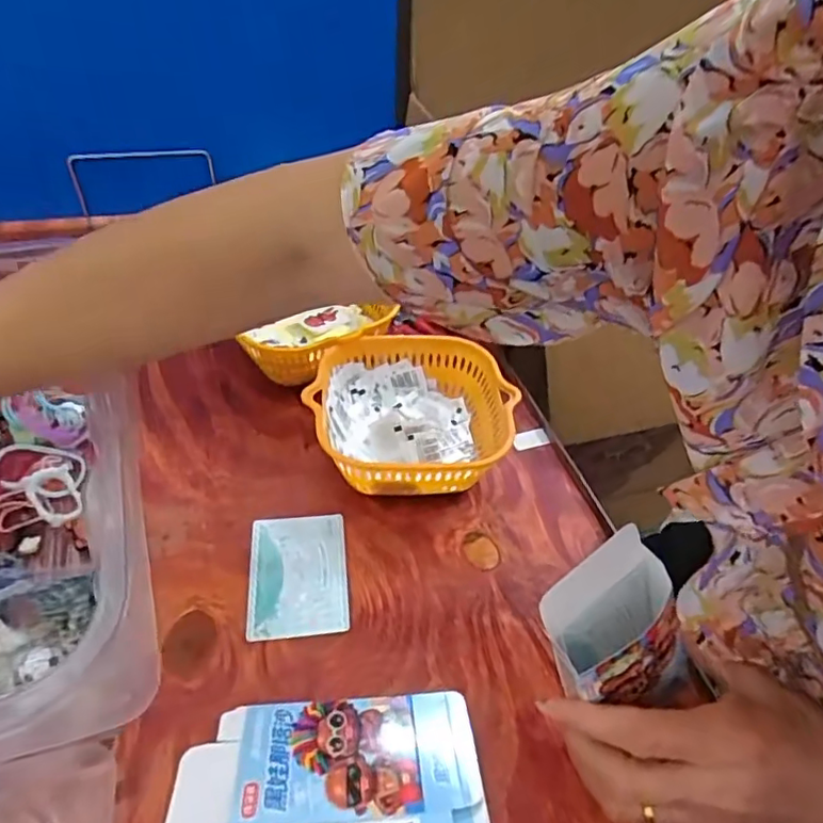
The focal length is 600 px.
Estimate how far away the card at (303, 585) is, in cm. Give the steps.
Opposite edges: (297, 517), (297, 638)
Real size ~ 7.9 cm
Size in the image = 638 - 517 = 121 px
Depth = focal length * real size / size in the image = 600 * 7.9 / 121 = 39.2 cm
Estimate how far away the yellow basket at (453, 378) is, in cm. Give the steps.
Opposite edges: (301, 395), (522, 396)
Real size ~ 16.6 cm
Size in the image = sqrt((522 - 301)**2 + (396 - 395)**2) = 221 px
Depth = focal length * real size / size in the image = 600 * 16.6 / 221 = 45.1 cm
